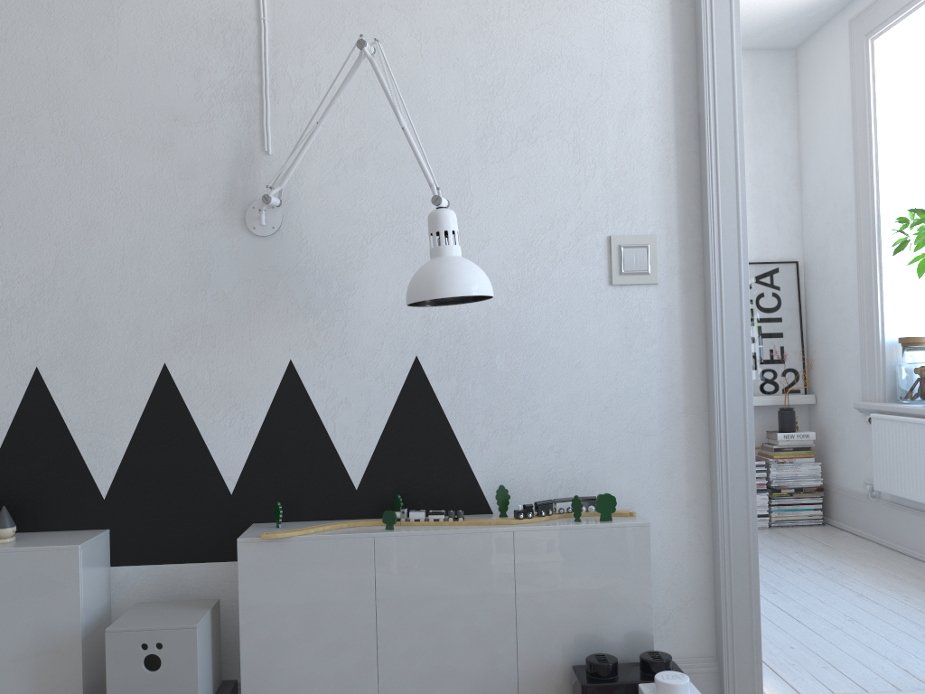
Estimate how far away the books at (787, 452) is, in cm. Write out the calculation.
Opposite edges: (759, 452), (815, 453)
True size ≈ 33.7 cm
Size in pixels = sqrt((815 - 759)^2 + (453 - 452)^2) = 56 px
Focal length ≈ 800 px
Depth = focal length * true size / size in pixels = 800 * 33.7 / 56 = 481.4 cm
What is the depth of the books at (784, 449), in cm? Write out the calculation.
Opposite edges: (760, 447), (813, 448)
True size ≈ 32.0 cm
Size in pixels = sqrt((813 - 760)^2 + (448 - 447)^2) = 53 px
Depth = focal length * true size / size in pixels = 800 * 32.0 / 53 = 483.0 cm
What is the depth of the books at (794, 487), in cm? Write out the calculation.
Opposite edges: (772, 489), (822, 487)
True size ≈ 29.9 cm
Size in pixels = sqrt((822 - 772)^2 + (489 - 487)^2) = 50 px
Depth = focal length * true size / size in pixels = 800 * 29.9 / 50 = 478.4 cm
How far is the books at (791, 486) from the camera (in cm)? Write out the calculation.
Opposite edges: (767, 487), (822, 484)
True size ≈ 32.7 cm
Size in pixels = sqrt((822 - 767)^2 + (487 - 484)^2) = 55 px
Depth = focal length * true size / size in pixels = 800 * 32.7 / 55 = 475.6 cm
